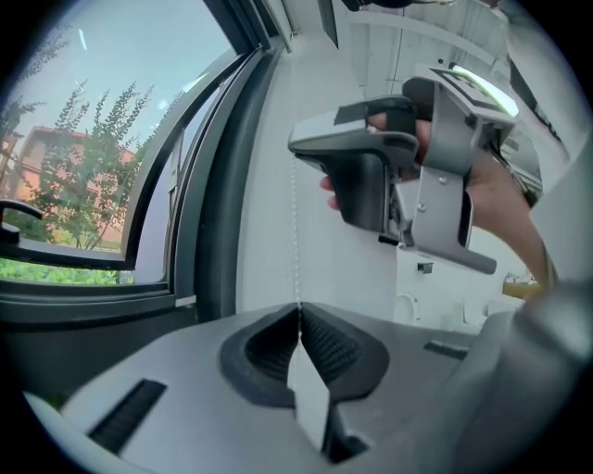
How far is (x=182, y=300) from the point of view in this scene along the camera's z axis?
139 mm

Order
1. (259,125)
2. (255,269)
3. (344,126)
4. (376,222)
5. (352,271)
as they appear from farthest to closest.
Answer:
(259,125)
(255,269)
(352,271)
(376,222)
(344,126)

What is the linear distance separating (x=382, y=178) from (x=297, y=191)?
11.8cm

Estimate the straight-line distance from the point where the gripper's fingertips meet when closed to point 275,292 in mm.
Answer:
87

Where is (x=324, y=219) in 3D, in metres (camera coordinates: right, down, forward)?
(0.037, -0.021, 0.184)

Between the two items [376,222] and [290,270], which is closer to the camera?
[376,222]

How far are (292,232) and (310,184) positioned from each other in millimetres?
76

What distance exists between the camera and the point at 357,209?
0.426 ft

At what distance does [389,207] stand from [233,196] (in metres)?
0.204

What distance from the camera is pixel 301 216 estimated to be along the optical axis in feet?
0.636

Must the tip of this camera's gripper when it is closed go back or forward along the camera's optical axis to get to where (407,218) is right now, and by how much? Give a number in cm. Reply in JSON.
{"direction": "back", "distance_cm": 2.5}

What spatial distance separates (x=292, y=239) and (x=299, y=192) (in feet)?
0.232

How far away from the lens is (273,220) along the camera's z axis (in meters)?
0.204

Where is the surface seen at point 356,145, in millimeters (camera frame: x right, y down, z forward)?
(51, -78, 103)

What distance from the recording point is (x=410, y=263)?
4.452 feet

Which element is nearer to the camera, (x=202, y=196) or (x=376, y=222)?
(x=376, y=222)

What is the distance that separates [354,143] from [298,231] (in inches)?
4.88

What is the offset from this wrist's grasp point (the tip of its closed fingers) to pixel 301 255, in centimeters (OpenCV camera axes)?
(-0.2, -2.8, 7.2)

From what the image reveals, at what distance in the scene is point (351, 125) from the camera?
93 mm

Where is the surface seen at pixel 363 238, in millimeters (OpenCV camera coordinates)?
(84, 3, 166)

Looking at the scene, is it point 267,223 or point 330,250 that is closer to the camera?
point 330,250

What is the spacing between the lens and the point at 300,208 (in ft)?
0.643

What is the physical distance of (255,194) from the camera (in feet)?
0.719

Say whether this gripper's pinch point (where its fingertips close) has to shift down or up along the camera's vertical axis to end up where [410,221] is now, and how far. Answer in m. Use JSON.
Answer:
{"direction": "up", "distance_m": 0.064}

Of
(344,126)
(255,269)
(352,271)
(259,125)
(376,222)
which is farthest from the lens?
(259,125)

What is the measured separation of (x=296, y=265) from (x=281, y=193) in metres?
0.109

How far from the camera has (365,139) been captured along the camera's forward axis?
0.312 ft
